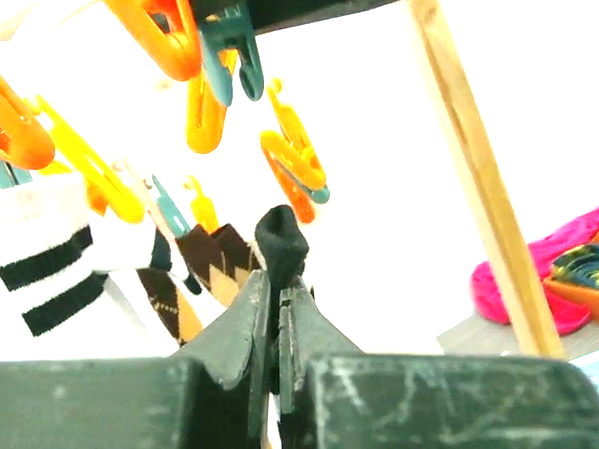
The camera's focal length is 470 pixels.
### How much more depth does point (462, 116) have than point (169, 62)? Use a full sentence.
The depth of point (462, 116) exceeds that of point (169, 62) by 0.133 m.

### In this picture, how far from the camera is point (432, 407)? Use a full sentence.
The z-distance from the camera to point (432, 407) is 0.032 m.

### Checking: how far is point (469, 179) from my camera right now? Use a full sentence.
The camera depth at point (469, 179) is 0.296 m.

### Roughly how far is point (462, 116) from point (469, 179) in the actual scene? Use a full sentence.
The direct distance between point (462, 116) and point (469, 179) works out to 0.044 m.

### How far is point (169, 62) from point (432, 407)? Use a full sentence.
In the real scene, point (169, 62) and point (432, 407) are separated by 0.130 m, point to point.

